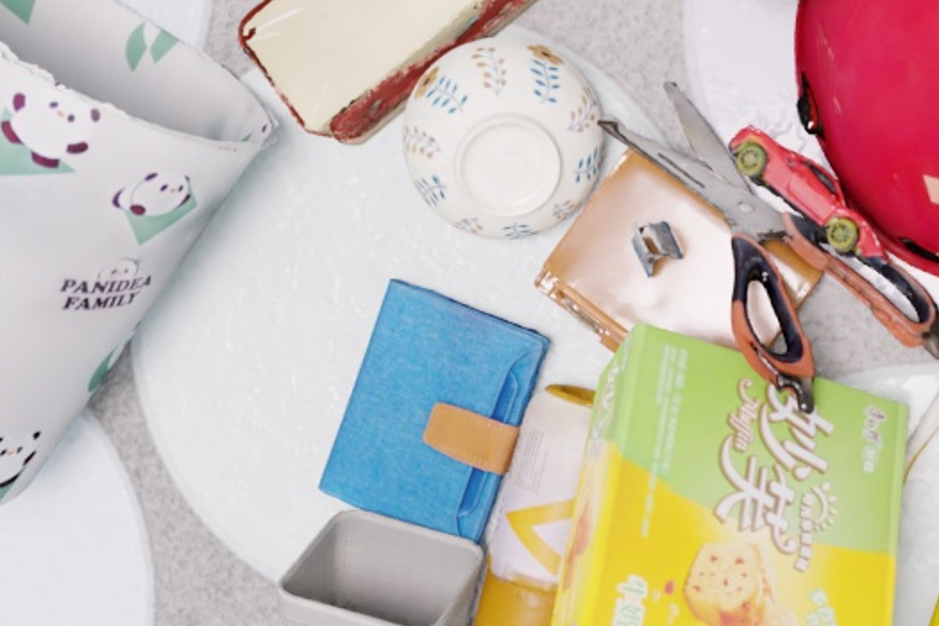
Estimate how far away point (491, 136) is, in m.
0.86
